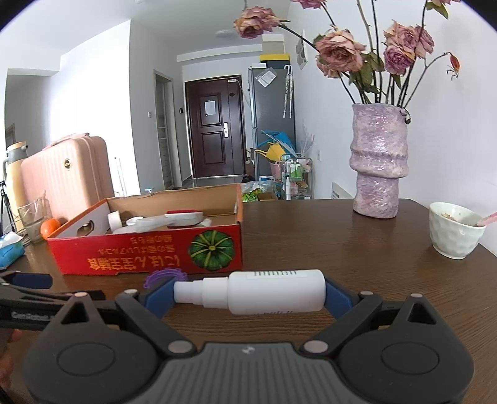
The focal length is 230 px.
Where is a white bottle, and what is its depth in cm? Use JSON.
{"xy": [278, 292], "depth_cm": 12.3}
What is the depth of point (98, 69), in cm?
200.0
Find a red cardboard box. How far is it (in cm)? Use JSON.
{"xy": [81, 247], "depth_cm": 27.6}
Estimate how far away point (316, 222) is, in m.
0.444
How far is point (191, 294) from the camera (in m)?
0.125
